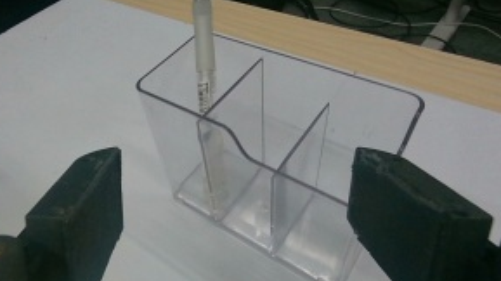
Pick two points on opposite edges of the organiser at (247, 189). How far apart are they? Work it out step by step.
True size ~ 11.4 cm
Edges: (221, 227), (296, 59)
Size in pixels = sqrt((296 - 221)**2 + (227 - 59)**2) = 184 px
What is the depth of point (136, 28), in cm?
43.8
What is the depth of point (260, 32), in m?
0.436
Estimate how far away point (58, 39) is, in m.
0.442
